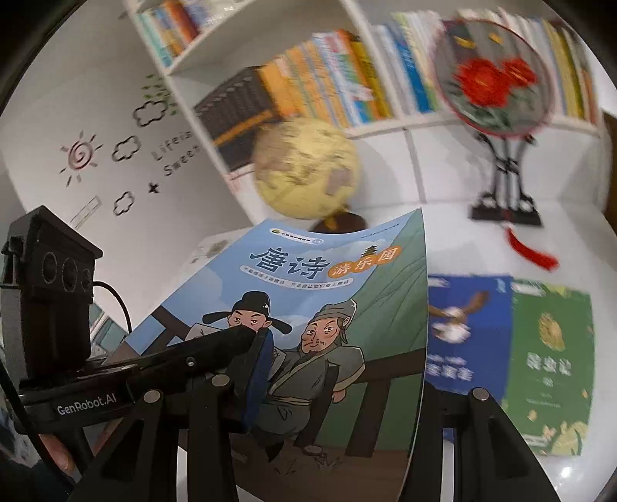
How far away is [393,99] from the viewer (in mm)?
329

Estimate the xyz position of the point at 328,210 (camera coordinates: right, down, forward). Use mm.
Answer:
(29, -107, 391)

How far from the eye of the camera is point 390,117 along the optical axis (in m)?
0.404

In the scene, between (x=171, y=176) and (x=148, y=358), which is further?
(x=171, y=176)

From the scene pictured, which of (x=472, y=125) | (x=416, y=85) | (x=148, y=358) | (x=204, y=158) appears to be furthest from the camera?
(x=204, y=158)

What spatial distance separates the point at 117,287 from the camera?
114.2 centimetres

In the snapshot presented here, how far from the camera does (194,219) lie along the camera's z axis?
5.505 ft

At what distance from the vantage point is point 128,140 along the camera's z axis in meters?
1.085

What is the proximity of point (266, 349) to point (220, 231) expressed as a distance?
79.16 inches

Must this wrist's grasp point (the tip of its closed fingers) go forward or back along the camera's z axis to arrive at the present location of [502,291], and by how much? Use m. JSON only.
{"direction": "forward", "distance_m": 0.107}

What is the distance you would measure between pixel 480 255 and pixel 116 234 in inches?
68.28

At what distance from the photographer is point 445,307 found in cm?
27.6

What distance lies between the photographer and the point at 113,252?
111.3 cm

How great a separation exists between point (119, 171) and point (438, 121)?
5.694 feet

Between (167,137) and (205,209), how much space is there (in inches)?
27.48

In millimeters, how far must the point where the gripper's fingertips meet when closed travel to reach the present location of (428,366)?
182

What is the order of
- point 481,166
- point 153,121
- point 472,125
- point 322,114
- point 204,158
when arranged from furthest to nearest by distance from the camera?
point 204,158 → point 153,121 → point 322,114 → point 481,166 → point 472,125

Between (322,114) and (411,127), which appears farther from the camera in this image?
(322,114)

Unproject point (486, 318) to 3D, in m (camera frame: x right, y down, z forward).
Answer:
(0.213, 0.054, 0.231)

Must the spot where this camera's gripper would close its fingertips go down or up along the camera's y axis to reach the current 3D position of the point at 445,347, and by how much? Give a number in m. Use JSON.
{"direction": "down", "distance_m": 0.050}

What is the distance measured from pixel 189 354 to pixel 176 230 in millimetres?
1749

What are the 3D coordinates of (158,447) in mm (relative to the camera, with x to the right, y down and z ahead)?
(-45, 51, 45)

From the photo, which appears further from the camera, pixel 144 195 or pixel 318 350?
pixel 144 195

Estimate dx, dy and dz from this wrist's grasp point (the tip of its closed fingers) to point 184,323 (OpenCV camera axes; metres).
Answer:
(-0.089, -0.003, 0.016)

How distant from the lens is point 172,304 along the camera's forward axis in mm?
159

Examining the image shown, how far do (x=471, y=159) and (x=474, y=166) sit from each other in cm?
1.6

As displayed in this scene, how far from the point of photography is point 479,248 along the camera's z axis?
12.60 inches
